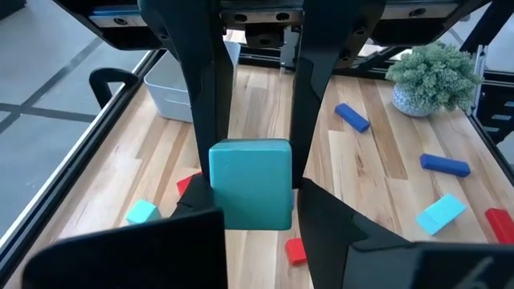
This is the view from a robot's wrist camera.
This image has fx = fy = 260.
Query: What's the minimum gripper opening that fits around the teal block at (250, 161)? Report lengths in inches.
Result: ~1.2 in.
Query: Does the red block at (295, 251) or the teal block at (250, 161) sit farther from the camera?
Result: The red block.
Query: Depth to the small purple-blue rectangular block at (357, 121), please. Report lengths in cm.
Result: ~51.6 cm.
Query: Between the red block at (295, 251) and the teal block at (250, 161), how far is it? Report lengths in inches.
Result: ~11.1 in.
